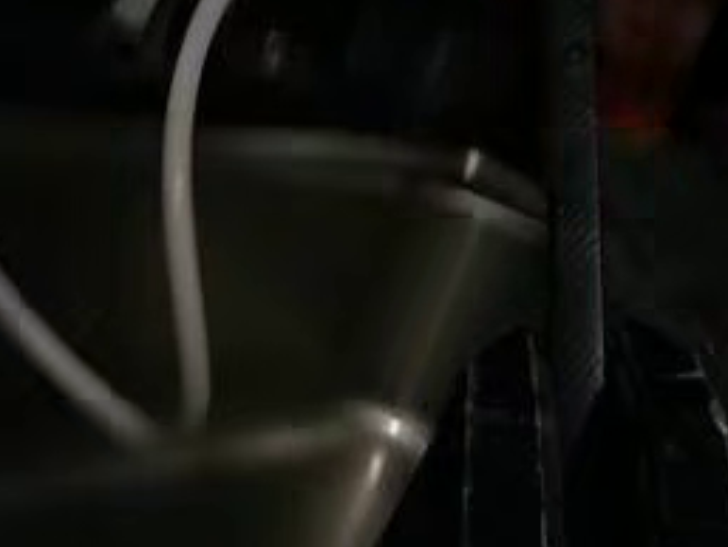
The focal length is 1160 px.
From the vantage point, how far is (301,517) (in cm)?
71.4

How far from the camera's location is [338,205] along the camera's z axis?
2.322 feet

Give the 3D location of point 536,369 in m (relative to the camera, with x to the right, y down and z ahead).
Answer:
(0.014, 0.008, 0.094)

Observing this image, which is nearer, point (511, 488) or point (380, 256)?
point (511, 488)

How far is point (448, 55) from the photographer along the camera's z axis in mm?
789

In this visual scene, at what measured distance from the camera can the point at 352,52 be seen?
786 millimetres

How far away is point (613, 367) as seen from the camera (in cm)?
9.0

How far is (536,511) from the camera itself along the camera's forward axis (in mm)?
78

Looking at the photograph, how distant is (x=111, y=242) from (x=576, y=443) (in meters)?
0.533

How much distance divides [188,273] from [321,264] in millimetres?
276

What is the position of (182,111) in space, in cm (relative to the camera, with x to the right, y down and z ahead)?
(-7.0, -6.4, 45.5)

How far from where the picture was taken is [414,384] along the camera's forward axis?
775 millimetres

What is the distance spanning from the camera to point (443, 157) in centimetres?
78.4

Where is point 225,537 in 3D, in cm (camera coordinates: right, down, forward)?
(-7.7, 14.8, 67.6)

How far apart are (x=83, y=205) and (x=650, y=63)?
42.4 cm

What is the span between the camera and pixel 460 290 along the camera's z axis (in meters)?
0.758

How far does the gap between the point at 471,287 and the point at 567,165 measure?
2.151ft

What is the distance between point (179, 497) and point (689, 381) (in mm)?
619

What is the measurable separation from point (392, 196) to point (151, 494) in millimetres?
228
